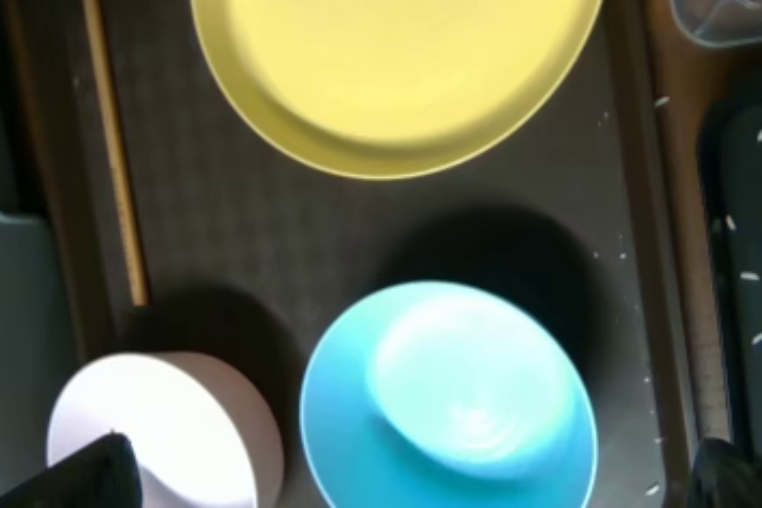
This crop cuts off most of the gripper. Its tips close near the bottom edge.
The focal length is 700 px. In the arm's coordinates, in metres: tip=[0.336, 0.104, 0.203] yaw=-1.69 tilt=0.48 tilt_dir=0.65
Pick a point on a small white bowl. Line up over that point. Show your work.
Small white bowl: pixel (117, 397)
Spot straight below the gripper: (578, 284)
Error right in the picture ≈ -0.217 m
Error up in the picture ≈ -0.065 m
Picture right, in the arm's axes = (cos(yaw), sin(yaw)) = (cos(-1.69), sin(-1.69)) = (-0.119, -0.993)
Picture up, in the arm's axes = (-sin(yaw), cos(yaw)) = (0.993, -0.119)
Move = error right · picture right + error up · picture up = -0.217 · (-0.119, -0.993) + (-0.065) · (0.993, -0.119) = (-0.039, 0.223) m
New position = tip + move = (0.336, 0.104) + (-0.039, 0.223) = (0.297, 0.327) m
Length of the move = √((-0.039)² + 0.223²) = 0.226 m
Lined up already (within 0.02 m)? 0.226 ≥ 0.02, so no
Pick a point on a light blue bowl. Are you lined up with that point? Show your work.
Light blue bowl: pixel (446, 410)
Spot straight below the gripper: (578, 284)
Error right in the picture ≈ -0.055 m
Error up in the picture ≈ -0.060 m
Picture right, in the arm's axes = (cos(yaw), sin(yaw)) = (cos(-1.69), sin(-1.69)) = (-0.119, -0.993)
Picture up, in the arm's axes = (-sin(yaw), cos(yaw)) = (0.993, -0.119)
Move = error right · picture right + error up · picture up = -0.055 · (-0.119, -0.993) + (-0.060) · (0.993, -0.119) = (-0.053, 0.062) m
New position = tip + move = (0.336, 0.104) + (-0.053, 0.062) = (0.283, 0.166) m
Length of the move = √((-0.053)² + 0.062²) = 0.082 m
Lined up (within 0.02 m)? 0.082 ≥ 0.02, so no
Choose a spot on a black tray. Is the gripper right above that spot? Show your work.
Black tray: pixel (278, 237)
Spot straight below the gripper: (578, 284)
Error right in the picture ≈ -0.142 m
Error up in the picture ≈ 0.014 m
Picture right, in the arm's axes = (cos(yaw), sin(yaw)) = (cos(-1.69), sin(-1.69)) = (-0.119, -0.993)
Picture up, in the arm's axes = (-sin(yaw), cos(yaw)) = (0.993, -0.119)
Move = error right · picture right + error up · picture up = -0.142 · (-0.119, -0.993) + 0.014 · (0.993, -0.119) = (0.031, 0.139) m
New position = tip + move = (0.336, 0.104) + (0.031, 0.139) = (0.367, 0.243) m
Length of the move = √(0.031² + 0.139²) = 0.142 m
Lined up (within 0.02 m)? 0.142 ≥ 0.02, so no
